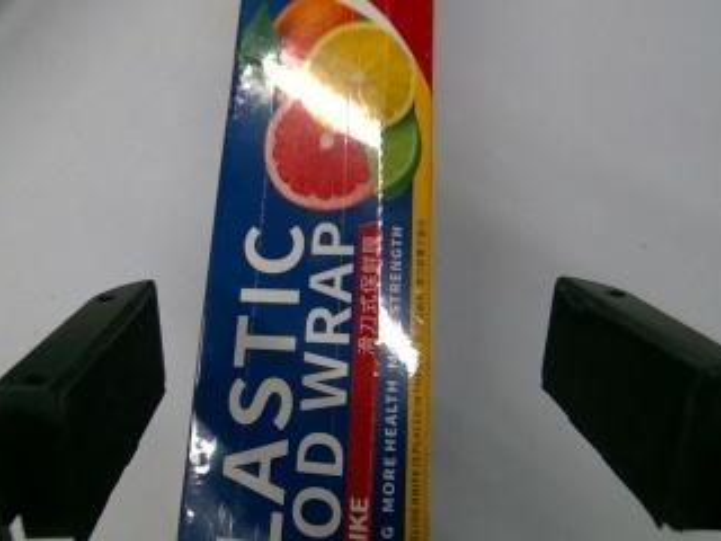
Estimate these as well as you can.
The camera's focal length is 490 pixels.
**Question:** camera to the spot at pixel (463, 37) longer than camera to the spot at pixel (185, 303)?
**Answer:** yes

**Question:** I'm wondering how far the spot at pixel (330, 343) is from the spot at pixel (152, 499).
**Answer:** roughly 95 millimetres

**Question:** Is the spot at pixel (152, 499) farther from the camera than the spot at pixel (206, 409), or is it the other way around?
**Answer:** the spot at pixel (152, 499)

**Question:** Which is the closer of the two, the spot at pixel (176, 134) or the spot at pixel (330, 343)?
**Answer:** the spot at pixel (330, 343)

